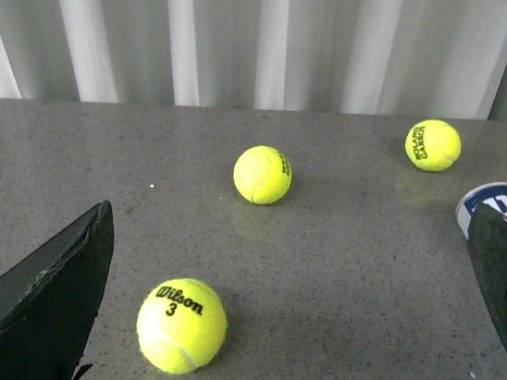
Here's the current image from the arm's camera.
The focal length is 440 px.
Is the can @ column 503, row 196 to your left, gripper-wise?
no
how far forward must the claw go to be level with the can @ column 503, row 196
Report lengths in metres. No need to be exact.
0.22 m
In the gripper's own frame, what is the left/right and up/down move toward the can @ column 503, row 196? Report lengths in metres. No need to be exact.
0.22 m to the right; 0.17 m down
